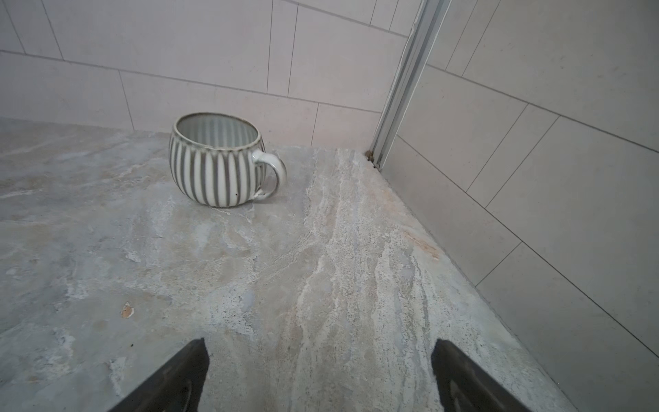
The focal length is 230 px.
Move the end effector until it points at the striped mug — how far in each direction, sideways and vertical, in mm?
Slide 94 mm left and 37 mm up.
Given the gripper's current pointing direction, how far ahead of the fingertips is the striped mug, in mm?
It's 164 mm.
